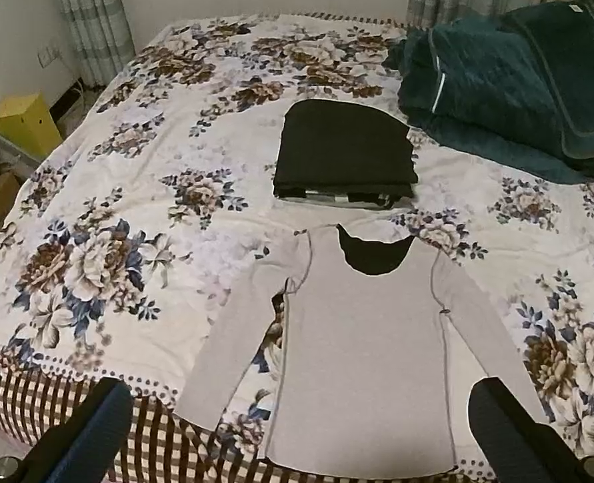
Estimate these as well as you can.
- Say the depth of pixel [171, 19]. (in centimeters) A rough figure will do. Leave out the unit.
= 184
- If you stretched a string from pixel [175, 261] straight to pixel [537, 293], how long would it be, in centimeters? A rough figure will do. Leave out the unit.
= 76
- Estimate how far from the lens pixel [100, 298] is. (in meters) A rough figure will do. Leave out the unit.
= 0.77
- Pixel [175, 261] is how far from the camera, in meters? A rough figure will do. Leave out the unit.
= 0.82
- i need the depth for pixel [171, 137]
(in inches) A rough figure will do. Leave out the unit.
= 42
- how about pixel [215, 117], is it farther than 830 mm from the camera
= yes
